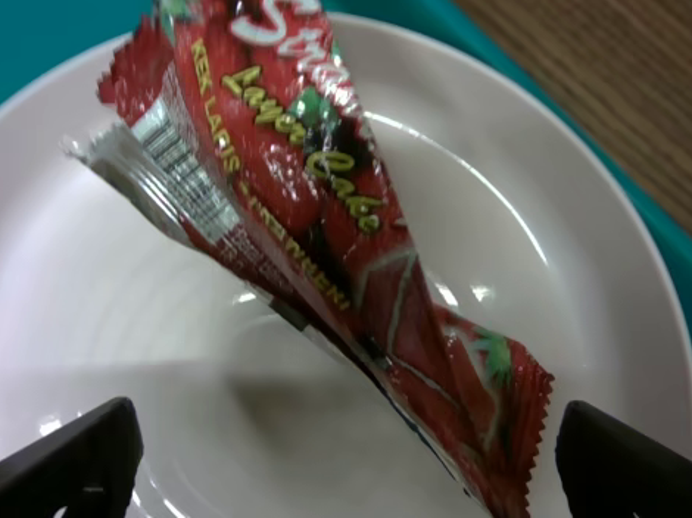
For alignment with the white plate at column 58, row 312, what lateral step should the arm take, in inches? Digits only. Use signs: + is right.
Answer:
-2.9
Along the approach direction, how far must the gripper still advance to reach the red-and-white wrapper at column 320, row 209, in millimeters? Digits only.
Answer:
9
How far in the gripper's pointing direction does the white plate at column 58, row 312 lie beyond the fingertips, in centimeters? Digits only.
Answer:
3.0
